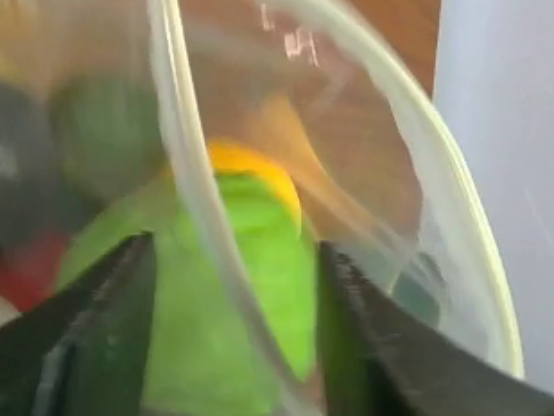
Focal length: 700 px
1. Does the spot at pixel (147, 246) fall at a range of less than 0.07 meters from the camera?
no
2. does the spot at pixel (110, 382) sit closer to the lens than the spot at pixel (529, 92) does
yes
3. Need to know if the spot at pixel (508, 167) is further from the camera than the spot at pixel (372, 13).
yes
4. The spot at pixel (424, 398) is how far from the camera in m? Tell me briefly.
About 0.073 meters.
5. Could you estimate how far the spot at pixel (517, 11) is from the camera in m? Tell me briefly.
Approximately 0.703 meters.
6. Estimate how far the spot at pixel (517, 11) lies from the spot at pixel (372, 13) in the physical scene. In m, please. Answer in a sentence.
I get 0.204 meters.
